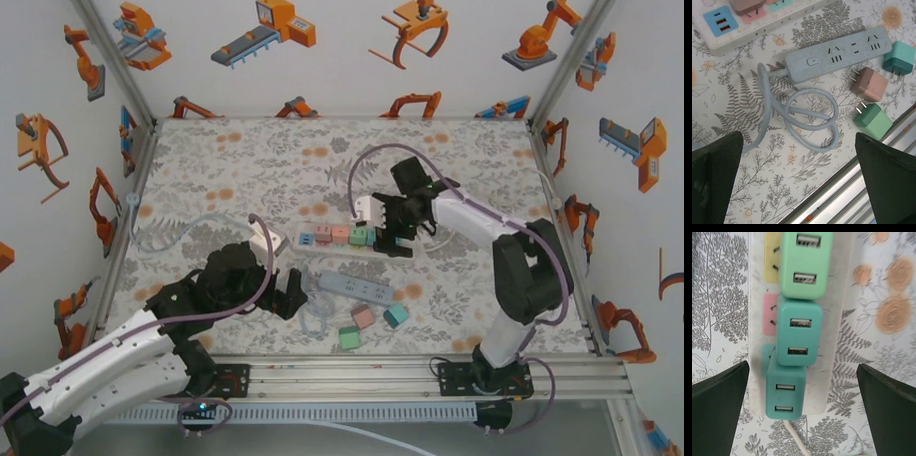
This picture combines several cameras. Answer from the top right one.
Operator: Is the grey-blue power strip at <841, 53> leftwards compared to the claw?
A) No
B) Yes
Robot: A
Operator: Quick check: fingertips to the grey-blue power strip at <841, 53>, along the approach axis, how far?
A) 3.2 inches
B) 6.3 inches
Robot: B
